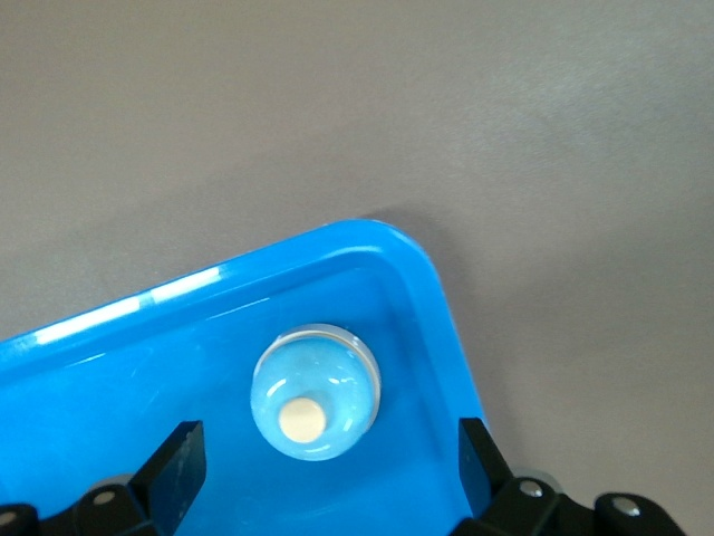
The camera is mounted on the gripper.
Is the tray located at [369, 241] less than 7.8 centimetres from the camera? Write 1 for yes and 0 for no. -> 0
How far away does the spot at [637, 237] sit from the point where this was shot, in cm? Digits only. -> 20.6
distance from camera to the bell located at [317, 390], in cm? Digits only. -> 18.8
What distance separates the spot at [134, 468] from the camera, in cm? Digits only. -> 24.0
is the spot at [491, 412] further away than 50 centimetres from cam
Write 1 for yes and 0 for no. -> 0
